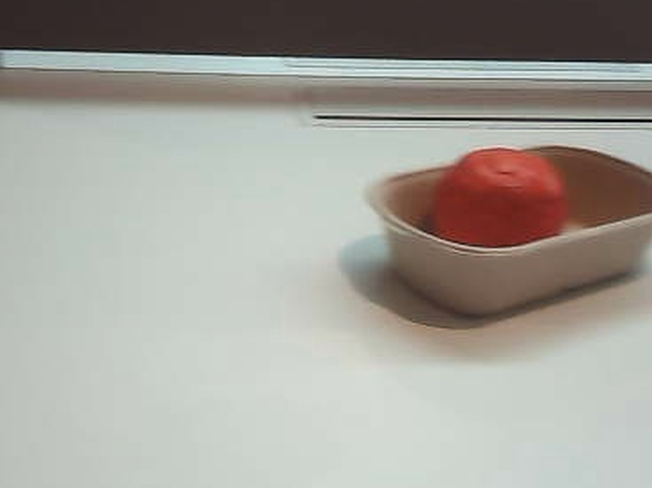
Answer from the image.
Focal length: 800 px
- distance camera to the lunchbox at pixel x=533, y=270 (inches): 16.8
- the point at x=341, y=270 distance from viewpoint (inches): 19.0
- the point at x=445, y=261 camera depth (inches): 16.4
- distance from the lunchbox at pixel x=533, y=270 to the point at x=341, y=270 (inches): 4.5
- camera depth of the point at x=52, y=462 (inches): 12.8
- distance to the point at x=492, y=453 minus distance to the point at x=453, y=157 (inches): -12.5
